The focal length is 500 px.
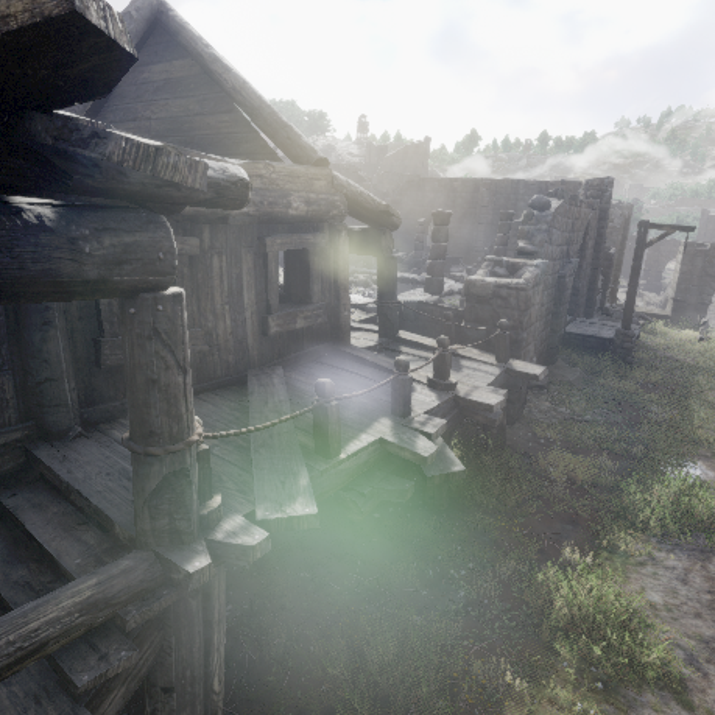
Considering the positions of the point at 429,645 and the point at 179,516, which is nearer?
the point at 179,516

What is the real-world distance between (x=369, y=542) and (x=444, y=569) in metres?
1.06

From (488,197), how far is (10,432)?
38884mm

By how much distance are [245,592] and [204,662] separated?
6.92 ft

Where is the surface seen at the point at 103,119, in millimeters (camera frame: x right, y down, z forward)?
(-5699, -5372, 10689)

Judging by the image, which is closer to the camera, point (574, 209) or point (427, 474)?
point (427, 474)

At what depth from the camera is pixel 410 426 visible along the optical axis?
6145 millimetres

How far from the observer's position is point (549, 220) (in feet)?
42.3

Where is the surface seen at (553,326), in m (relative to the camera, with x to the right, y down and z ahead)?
(6.10, -1.03, 15.53)

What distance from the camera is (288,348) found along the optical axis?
7.75 metres

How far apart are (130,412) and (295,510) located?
5.04 ft

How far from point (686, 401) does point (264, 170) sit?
1251cm

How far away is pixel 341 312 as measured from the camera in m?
8.55

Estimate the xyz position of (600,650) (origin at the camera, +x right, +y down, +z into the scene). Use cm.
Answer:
(248, 296, 542)

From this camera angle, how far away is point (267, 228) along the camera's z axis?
6.90 m

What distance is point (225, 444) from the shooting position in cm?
515

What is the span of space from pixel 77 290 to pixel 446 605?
5366 mm

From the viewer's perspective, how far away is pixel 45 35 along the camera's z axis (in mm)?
1598

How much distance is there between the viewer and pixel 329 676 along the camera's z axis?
5.24m

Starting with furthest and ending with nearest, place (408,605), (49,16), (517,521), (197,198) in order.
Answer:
(517,521), (408,605), (197,198), (49,16)

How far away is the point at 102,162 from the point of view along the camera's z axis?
2.56 metres

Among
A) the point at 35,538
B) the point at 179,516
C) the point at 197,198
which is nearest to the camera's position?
the point at 197,198
